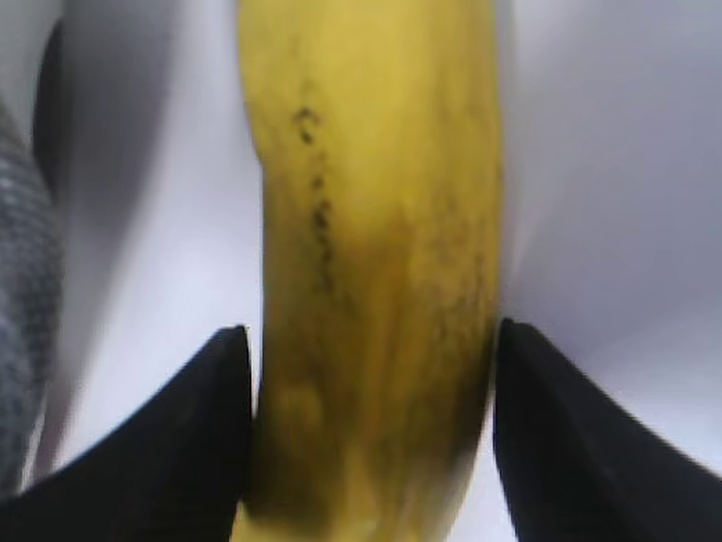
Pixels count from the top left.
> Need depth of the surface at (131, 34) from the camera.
Roughly 14.9 centimetres from the viewpoint.
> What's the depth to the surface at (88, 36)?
Estimated at 15.4 centimetres.
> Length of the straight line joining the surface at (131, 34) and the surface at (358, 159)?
Roughly 8.5 centimetres in a straight line.
